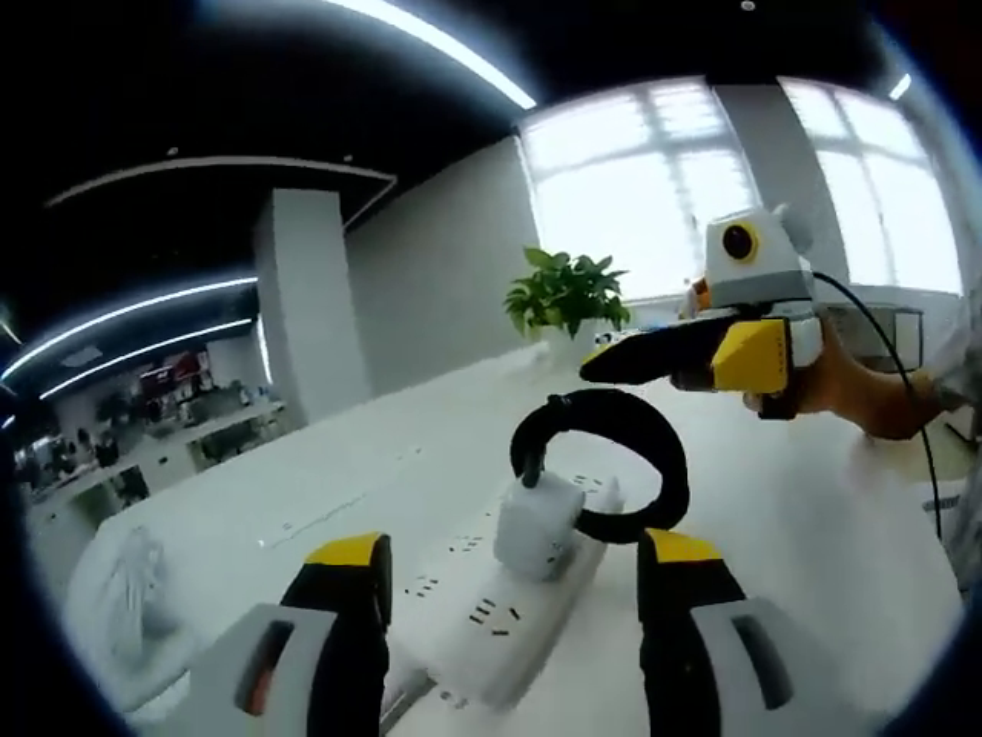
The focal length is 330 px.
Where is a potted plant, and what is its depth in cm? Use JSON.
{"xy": [566, 292], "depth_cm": 85.6}
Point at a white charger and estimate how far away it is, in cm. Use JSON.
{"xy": [537, 530], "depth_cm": 14.3}
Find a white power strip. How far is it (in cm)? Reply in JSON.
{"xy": [491, 622], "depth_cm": 12.7}
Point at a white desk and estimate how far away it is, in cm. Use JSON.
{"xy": [385, 444], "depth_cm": 53.7}
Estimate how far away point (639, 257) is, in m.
2.048
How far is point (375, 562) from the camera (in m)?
0.084
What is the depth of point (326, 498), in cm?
35.3
